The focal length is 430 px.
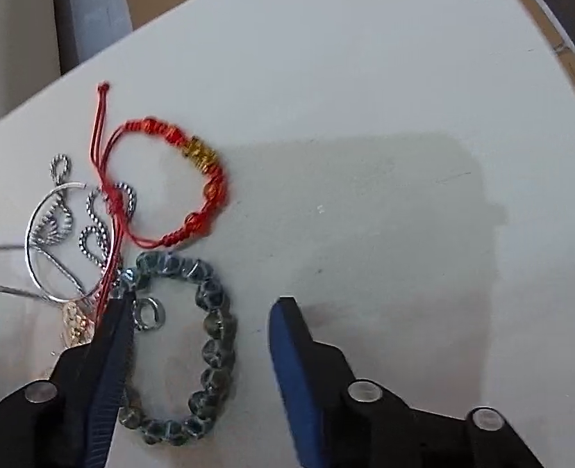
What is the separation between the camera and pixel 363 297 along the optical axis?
12.9 cm

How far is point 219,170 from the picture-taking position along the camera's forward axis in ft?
0.48

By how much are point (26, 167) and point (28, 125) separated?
2.3cm

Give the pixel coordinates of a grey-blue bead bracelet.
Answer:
(208,349)

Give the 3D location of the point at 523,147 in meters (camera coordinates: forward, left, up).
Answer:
(0.119, -0.076, 0.025)

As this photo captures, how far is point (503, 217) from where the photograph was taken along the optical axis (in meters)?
0.12

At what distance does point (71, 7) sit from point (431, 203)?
0.99 metres

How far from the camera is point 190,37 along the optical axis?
0.519 ft

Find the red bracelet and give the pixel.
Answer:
[184, 183]

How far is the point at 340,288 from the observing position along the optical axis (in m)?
0.13

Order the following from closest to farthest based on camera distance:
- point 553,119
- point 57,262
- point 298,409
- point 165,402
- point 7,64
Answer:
1. point 298,409
2. point 553,119
3. point 165,402
4. point 57,262
5. point 7,64

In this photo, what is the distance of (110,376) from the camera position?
87 millimetres

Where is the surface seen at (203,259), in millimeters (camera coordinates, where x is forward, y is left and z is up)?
(146, 29, -9)

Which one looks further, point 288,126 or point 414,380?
point 288,126

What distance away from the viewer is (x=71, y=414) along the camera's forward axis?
7.0 cm

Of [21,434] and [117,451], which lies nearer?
[21,434]

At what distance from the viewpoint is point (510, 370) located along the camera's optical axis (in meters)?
0.11

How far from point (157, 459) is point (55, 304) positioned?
78mm
